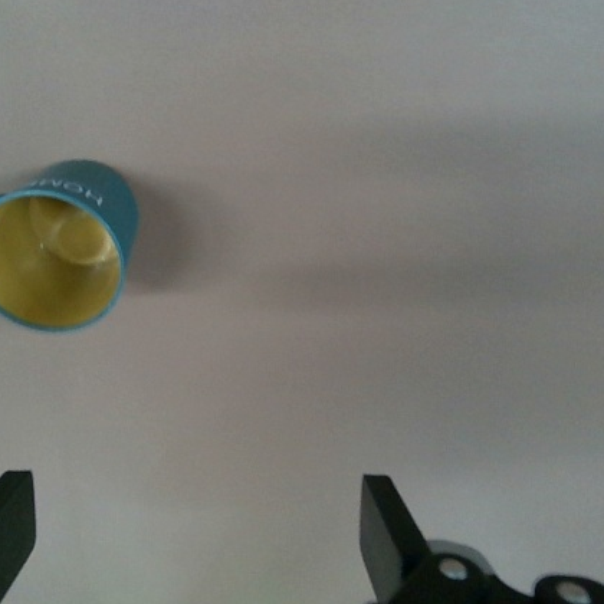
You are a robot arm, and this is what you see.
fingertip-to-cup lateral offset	left: 0.124 m
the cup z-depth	0.387 m
